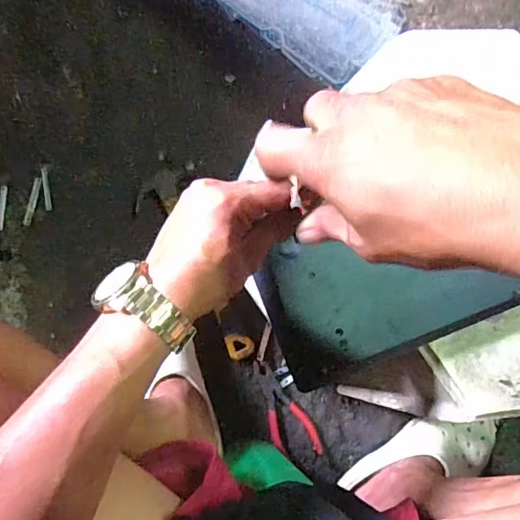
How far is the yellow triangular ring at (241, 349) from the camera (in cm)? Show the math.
Opposite edges: (225, 346), (254, 346)
Real size ≈ 4.0 cm
Apparent size = 254 - 225 = 29 px
Focal length ≈ 480 px
Depth = focal length * real size / apparent size = 480 * 4.0 / 29 = 66.2 cm
